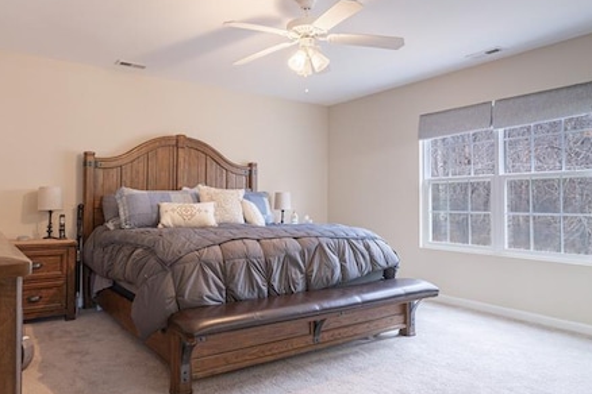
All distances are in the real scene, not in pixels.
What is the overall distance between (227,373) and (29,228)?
2.49 metres

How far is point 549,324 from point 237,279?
2842mm

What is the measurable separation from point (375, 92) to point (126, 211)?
327 centimetres

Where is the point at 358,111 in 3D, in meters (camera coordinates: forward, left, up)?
(5.42, -0.78, 1.10)

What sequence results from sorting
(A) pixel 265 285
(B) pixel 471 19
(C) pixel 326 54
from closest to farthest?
(A) pixel 265 285 → (B) pixel 471 19 → (C) pixel 326 54

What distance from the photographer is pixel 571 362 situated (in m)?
2.91

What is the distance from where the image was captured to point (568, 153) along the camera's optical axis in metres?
3.80

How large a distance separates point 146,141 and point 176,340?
2.69 meters

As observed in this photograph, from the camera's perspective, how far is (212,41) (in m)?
3.32

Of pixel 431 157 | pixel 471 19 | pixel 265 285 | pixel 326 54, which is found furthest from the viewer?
pixel 431 157

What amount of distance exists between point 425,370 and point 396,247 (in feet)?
7.83

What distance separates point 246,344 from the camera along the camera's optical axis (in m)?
2.32

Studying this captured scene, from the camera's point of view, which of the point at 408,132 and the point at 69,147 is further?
the point at 408,132

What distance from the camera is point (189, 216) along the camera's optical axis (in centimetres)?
356

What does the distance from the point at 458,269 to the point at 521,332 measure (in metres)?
0.95

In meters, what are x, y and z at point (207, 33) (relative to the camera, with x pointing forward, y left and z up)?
(3.15, 0.70, 1.29)

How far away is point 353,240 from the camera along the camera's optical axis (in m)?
3.15

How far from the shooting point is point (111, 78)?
3991 mm

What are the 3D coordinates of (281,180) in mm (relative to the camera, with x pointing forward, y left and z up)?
(5406, 210, 222)

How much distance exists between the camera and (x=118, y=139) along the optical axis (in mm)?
4049

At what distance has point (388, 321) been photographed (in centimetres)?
308

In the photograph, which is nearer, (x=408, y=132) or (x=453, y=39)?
(x=453, y=39)

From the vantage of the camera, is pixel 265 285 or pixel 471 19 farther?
pixel 471 19
